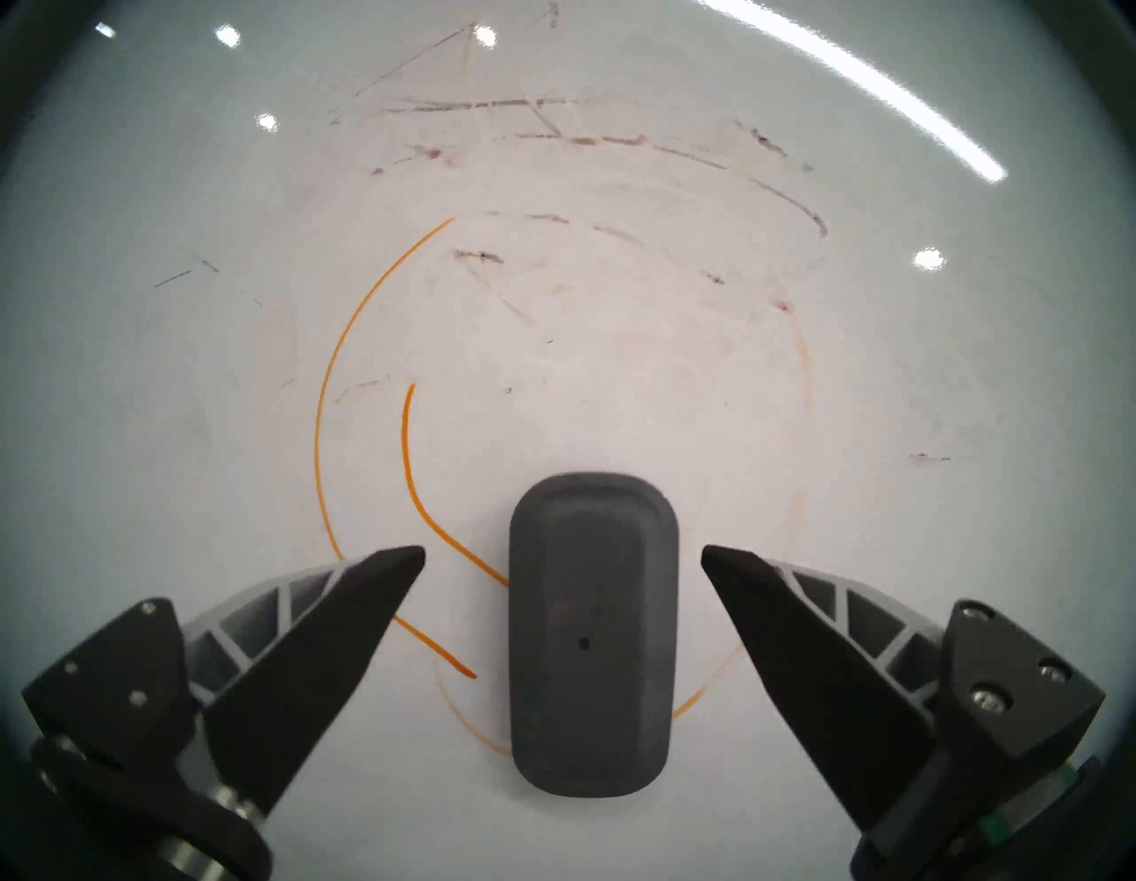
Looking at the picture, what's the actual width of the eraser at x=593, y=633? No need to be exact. Approximately 0.06 m.
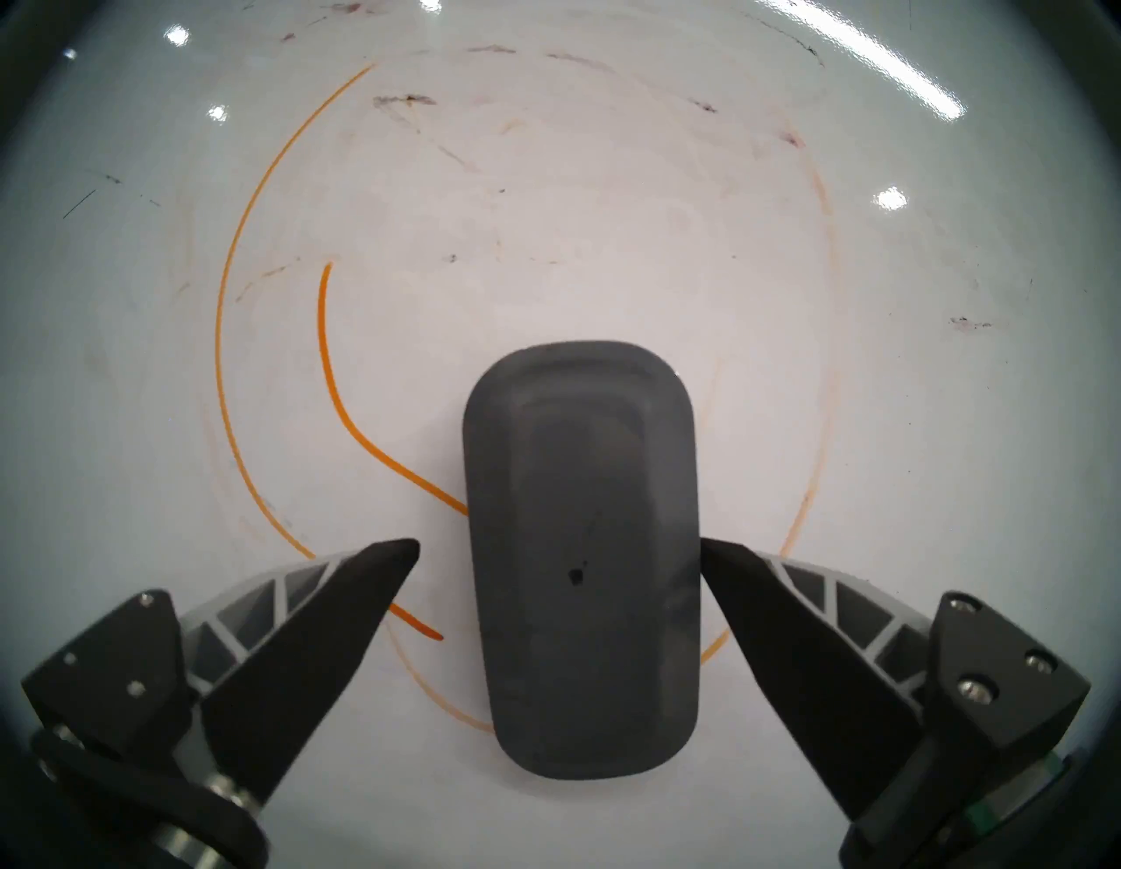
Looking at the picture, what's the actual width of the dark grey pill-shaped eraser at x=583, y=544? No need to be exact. Approximately 0.06 m.
